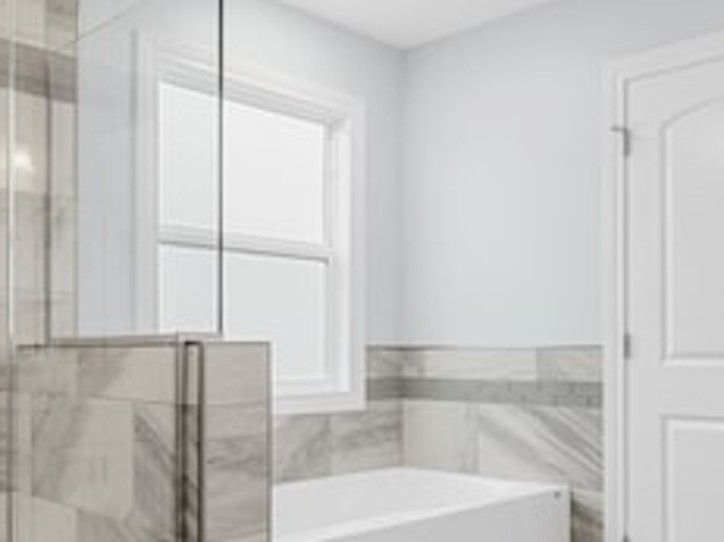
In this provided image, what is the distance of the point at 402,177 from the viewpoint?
3912mm

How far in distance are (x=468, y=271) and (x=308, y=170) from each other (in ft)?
2.58

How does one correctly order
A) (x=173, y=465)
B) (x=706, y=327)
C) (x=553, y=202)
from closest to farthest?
(x=173, y=465), (x=706, y=327), (x=553, y=202)

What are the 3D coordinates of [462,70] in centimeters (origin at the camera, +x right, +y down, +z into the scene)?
(44, -84, 370)

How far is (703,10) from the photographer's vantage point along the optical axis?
2.91 meters

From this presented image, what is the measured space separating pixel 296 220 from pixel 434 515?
1458mm

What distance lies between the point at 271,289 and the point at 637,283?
1.44 metres

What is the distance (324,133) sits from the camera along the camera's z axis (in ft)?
12.3

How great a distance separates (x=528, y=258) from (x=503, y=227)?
0.59 feet

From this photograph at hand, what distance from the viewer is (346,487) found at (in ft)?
11.3

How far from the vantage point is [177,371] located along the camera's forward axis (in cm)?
214

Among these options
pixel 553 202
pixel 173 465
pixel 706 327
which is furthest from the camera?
pixel 553 202

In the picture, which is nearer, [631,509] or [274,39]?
[631,509]

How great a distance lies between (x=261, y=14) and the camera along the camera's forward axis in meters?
3.46

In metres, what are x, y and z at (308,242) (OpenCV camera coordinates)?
(-0.20, -0.11, 3.66)

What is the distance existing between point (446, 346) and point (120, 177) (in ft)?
5.48

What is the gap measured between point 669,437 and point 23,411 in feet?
6.69

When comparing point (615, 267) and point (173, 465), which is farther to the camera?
point (615, 267)

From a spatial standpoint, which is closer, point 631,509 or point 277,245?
point 631,509

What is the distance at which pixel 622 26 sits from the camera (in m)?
3.14

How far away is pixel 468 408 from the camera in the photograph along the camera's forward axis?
3.52m

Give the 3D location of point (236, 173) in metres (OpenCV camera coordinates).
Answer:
(-0.46, -0.36, 3.45)

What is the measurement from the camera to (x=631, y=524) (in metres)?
2.94
